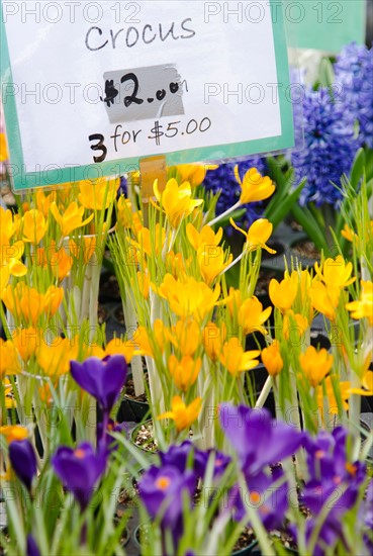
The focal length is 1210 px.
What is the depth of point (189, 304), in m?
0.992
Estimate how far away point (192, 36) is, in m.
1.187
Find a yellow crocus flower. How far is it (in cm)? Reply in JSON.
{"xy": [176, 200], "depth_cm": 109.5}
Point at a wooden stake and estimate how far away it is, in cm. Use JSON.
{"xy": [149, 178], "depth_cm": 119.2}
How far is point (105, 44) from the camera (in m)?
1.168
